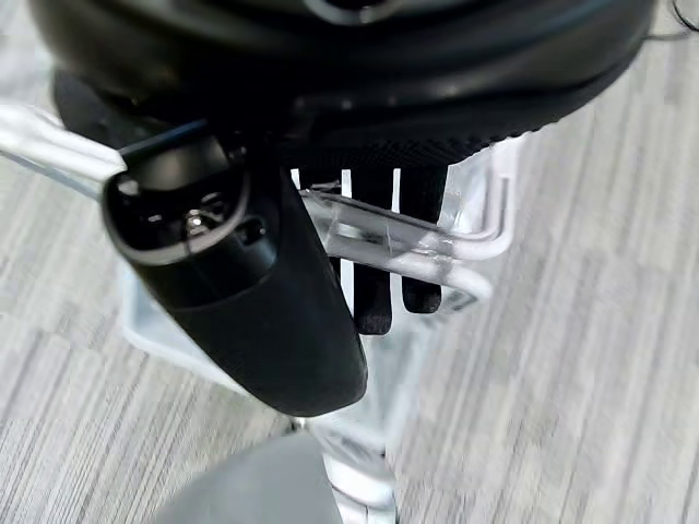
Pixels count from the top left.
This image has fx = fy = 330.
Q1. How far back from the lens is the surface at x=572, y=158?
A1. 66.1 cm

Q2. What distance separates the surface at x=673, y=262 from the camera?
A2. 62.7 cm

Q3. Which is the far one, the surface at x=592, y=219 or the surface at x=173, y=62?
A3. the surface at x=592, y=219

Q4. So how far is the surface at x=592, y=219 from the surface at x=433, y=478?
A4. 57.0 cm

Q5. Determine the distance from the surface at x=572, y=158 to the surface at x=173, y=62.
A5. 80.1 cm

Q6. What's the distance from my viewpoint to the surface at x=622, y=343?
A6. 61.1 cm

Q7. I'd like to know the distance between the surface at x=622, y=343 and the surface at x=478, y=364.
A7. 26.7 cm

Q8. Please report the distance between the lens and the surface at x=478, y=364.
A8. 61.3 cm

